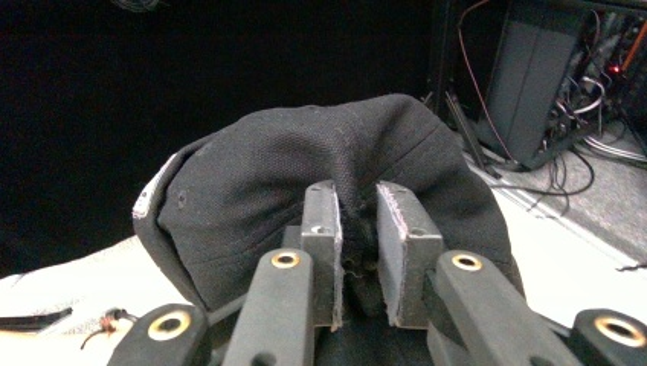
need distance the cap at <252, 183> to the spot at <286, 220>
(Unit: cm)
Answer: 2.0cm.
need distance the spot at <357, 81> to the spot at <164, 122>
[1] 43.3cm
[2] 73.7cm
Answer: 2
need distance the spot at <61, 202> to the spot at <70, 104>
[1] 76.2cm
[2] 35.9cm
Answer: 2
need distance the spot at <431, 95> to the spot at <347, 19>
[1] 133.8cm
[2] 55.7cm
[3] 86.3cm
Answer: 2
